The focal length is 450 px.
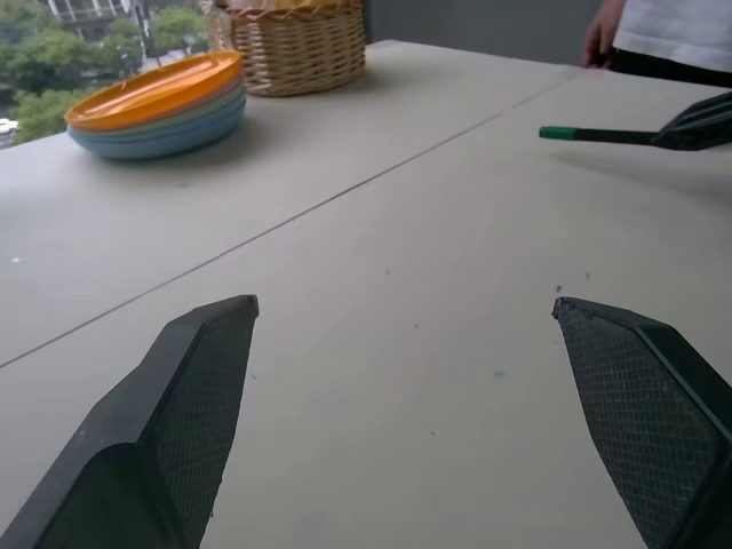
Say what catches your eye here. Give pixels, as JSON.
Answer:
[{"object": "marker", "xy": [606, 136]}]

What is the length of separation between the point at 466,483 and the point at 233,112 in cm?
39.6

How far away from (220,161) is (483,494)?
0.36 m

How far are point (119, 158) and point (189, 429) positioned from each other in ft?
1.43

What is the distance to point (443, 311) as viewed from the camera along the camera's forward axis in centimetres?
24.1

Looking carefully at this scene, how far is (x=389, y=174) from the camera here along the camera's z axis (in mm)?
376

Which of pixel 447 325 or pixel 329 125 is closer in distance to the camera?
pixel 447 325

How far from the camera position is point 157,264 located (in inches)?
11.51

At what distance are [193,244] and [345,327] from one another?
0.454ft

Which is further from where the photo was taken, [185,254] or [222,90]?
[222,90]

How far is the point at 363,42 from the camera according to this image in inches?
23.10

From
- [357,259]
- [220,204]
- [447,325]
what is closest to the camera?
[447,325]

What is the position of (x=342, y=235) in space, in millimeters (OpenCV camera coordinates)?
(-16, -28, 307)

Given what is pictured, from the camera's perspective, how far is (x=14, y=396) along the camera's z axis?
0.701 ft

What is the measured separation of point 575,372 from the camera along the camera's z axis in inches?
3.62

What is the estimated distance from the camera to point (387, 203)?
0.34 m

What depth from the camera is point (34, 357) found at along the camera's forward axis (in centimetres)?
23.3

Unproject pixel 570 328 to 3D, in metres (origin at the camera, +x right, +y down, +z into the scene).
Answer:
(0.043, 0.011, 0.095)
